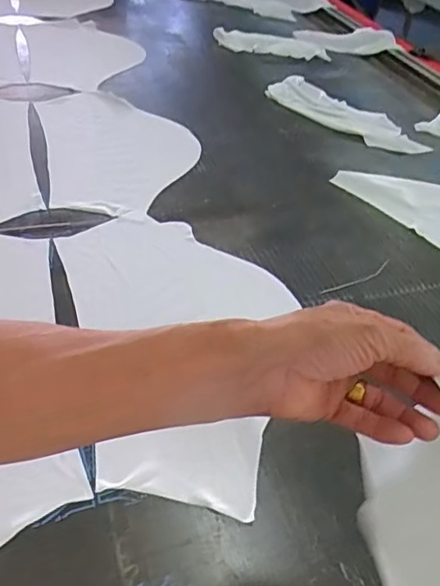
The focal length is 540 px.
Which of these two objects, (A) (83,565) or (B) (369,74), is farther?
(B) (369,74)

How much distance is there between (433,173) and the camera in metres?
1.130

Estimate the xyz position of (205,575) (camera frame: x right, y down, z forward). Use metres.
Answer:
(-0.013, 0.242, 0.468)

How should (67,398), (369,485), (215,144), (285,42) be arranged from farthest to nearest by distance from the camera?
(285,42)
(215,144)
(369,485)
(67,398)

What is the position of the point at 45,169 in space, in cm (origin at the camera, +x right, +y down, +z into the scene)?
(-32.0, -22.8, 97.8)

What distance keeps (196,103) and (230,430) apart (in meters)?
0.935

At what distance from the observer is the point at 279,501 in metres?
0.526

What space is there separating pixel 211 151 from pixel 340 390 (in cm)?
85.6

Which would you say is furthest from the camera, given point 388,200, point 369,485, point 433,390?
point 388,200

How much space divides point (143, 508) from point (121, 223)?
46.5 cm

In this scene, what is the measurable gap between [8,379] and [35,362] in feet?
0.051

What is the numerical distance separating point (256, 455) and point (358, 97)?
1173 mm

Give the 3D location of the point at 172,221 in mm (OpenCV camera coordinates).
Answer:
(-77, -116, 865)

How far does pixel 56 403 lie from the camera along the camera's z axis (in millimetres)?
284

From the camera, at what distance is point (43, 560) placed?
462mm

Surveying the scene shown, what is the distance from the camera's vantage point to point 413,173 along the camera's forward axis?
1124mm

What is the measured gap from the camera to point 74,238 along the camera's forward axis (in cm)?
79.4

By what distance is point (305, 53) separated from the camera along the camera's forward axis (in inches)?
69.47

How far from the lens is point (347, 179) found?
105.4 cm

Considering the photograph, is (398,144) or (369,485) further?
(398,144)

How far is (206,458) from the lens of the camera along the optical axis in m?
0.545

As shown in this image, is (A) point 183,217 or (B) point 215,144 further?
(B) point 215,144

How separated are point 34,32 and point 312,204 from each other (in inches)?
39.28
